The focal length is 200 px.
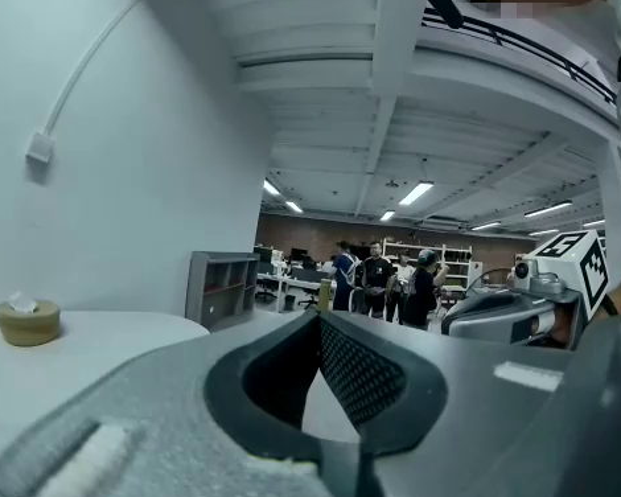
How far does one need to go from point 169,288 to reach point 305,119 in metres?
2.100

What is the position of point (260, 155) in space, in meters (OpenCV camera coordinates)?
(-0.540, -0.991, 1.953)

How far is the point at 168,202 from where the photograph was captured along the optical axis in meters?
0.997

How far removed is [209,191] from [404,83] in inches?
63.87

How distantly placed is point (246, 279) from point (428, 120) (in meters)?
2.523

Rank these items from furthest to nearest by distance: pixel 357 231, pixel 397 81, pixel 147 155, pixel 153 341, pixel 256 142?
1. pixel 357 231
2. pixel 256 142
3. pixel 397 81
4. pixel 147 155
5. pixel 153 341

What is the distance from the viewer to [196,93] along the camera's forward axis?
3.025 feet

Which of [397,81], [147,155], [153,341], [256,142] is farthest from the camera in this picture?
[256,142]

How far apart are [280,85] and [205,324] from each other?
2013 millimetres

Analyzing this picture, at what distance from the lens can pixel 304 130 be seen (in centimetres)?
218.5

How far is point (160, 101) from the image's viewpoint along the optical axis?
72.2cm

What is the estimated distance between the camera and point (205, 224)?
1362mm

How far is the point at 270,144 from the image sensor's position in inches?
82.74

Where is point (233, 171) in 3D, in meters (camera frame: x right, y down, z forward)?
(-0.666, -0.647, 1.551)

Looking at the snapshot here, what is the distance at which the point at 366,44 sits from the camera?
0.916 m

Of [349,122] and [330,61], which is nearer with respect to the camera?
[330,61]

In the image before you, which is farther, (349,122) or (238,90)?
(349,122)

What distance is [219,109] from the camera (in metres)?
1.177

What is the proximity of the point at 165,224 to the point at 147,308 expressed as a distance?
0.502 m

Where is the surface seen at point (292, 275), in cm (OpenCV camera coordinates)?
(-37.8, 58.1, 426.9)

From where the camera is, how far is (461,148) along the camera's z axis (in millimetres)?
1923

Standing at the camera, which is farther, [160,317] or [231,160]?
[231,160]

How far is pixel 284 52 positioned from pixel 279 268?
392.2 cm
